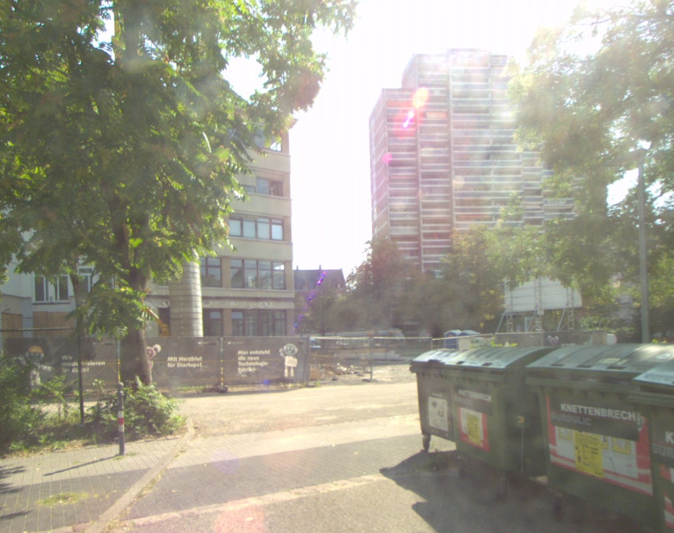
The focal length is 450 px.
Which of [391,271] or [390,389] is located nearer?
[390,389]

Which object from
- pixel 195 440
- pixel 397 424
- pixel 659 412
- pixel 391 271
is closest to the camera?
pixel 659 412

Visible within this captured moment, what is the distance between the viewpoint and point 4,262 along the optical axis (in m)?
6.47

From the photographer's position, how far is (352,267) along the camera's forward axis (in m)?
52.8

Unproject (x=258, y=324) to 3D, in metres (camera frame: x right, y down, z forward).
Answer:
(-8.01, 5.76, 43.93)

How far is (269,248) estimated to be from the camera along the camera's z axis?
3878 cm

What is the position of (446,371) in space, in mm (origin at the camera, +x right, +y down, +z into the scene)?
(1252, 1248, 5380)

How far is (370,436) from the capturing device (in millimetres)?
8024

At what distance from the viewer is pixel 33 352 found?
44.0ft

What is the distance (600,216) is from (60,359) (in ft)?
52.9

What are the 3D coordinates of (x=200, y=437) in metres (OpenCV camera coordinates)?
(-2.57, 3.13, 7.80)

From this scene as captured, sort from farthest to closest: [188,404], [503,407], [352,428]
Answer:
[188,404] > [352,428] > [503,407]

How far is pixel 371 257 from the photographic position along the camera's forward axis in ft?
171

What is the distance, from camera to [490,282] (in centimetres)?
3891

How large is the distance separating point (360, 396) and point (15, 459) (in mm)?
10366

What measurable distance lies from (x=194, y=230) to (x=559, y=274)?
38.4 feet

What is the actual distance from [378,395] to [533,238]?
630 cm

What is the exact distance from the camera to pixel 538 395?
3.88m

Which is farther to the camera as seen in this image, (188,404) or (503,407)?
(188,404)

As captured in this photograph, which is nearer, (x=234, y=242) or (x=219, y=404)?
(x=219, y=404)

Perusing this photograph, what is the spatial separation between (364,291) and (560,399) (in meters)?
49.3

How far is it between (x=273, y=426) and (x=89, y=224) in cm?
585

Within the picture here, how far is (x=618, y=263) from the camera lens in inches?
472
